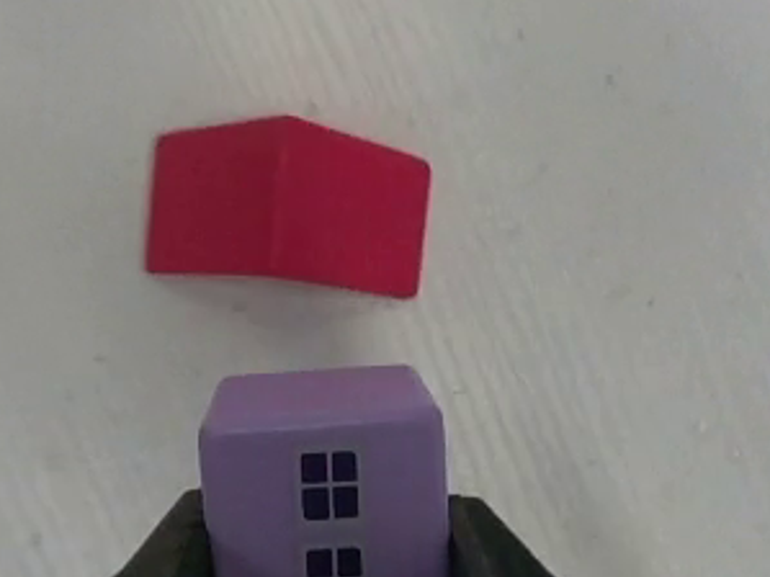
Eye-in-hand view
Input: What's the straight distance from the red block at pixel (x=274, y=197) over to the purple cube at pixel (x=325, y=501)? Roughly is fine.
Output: 0.07 meters
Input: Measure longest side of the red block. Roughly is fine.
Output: 0.06 meters
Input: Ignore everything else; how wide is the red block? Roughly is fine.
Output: 0.03 meters
